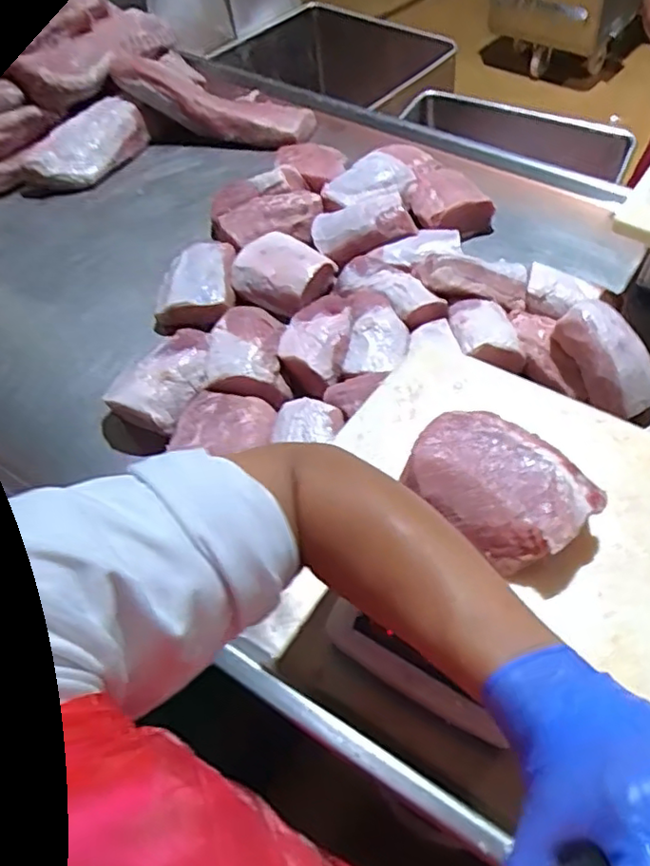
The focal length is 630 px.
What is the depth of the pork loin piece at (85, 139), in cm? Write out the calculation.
Edge pixels: (28, 186), (137, 108)
Physical size ≈ 27.9 cm
Size in pixels = √((137 − 28)² + (186 − 108)²) = 134 px
Depth = focal length × physical size / size in pixels = 630 × 27.9 / 134 = 131.2 cm
